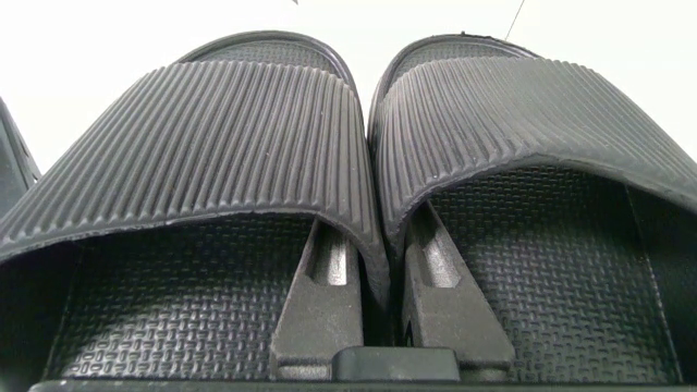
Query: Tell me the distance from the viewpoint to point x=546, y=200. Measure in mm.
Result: Roughly 116 millimeters.
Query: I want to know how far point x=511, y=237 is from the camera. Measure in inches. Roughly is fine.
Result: Roughly 4 inches.
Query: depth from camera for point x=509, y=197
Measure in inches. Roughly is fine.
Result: Its depth is about 5 inches.
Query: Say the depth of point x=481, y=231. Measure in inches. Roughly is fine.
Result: It's about 4 inches away.
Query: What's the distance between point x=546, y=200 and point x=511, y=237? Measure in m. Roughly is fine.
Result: Somewhere around 0.02 meters.
